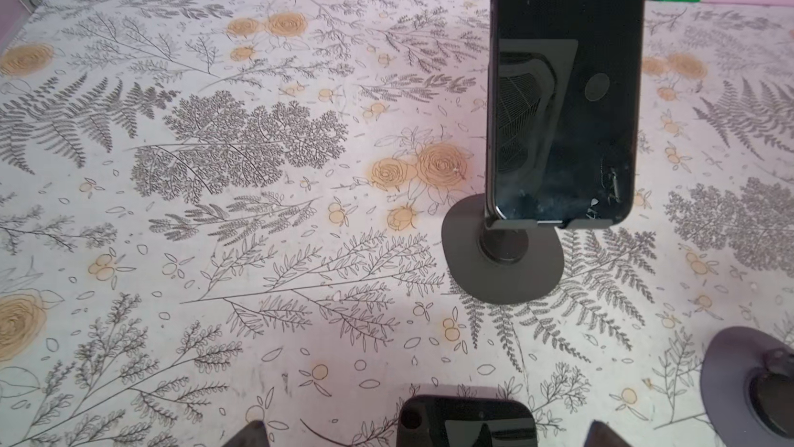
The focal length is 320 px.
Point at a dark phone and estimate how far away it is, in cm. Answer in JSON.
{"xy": [567, 0], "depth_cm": 14.1}
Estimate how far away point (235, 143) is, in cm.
24.1
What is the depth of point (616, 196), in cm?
14.8
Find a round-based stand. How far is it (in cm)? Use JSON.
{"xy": [503, 263], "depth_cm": 20.8}
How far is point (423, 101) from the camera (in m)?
0.270
